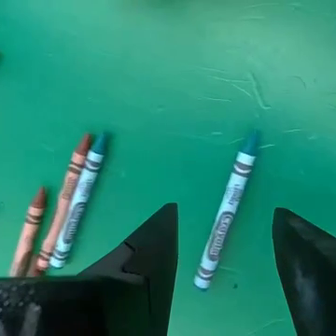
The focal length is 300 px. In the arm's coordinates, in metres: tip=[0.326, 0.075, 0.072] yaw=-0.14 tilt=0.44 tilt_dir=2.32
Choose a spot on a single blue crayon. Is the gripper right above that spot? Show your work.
Single blue crayon: at (226, 210)
Spot straight below the gripper: (252, 198)
Gap right in the picture ≈ -0.012 m
Gap up in the picture ≈ -0.006 m
Picture right, in the arm's axes = (cos(yaw), sin(yaw)) = (cos(-0.14), sin(-0.14)) = (0.990, -0.140)
Picture up, in the arm's axes = (-sin(yaw), cos(yaw)) = (0.140, 0.990)
Move = gap right * picture right + gap up * picture up = -0.012 * (0.990, -0.140) + (-0.006) * (0.140, 0.990) = (-0.013, -0.004) m
Goal = tip + move = (0.326, 0.075) + (-0.013, -0.004) = (0.313, 0.071) m
Distance to move = sqrt((-0.013)^2 + (-0.004)^2) = 0.014 m
Lined up (within 0.02 m)? 0.014 < 0.02, so yes
